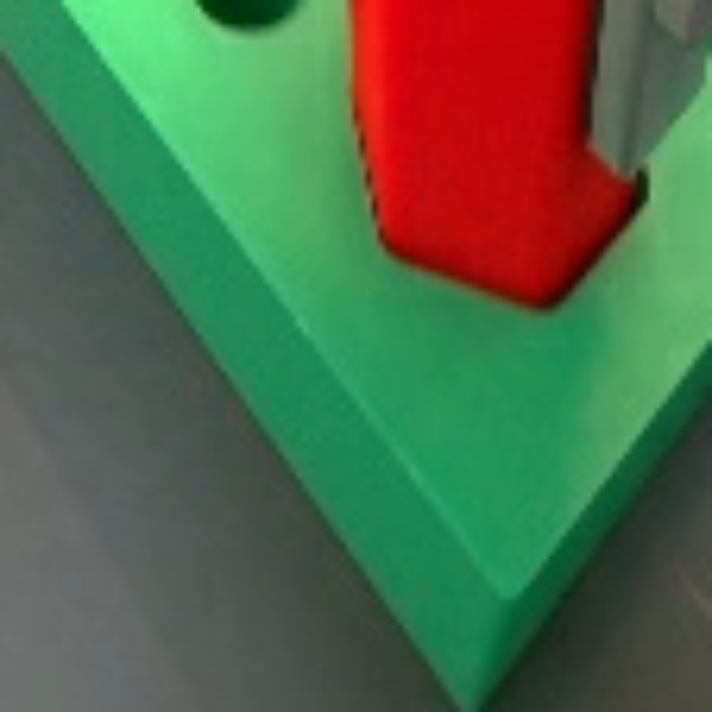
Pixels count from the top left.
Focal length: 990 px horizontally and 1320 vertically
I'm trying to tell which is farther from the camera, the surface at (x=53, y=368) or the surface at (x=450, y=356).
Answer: The surface at (x=53, y=368).
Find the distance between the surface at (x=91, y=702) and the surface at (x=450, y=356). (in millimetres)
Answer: 80 mm.
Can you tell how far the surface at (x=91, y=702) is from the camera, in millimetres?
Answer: 181 mm.
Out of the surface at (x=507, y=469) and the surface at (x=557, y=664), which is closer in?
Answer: The surface at (x=507, y=469).
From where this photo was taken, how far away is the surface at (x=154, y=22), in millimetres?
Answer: 175 mm.
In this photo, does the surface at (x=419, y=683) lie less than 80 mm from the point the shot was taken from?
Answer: No.
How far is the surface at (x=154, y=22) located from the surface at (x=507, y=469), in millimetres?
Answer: 86 mm.
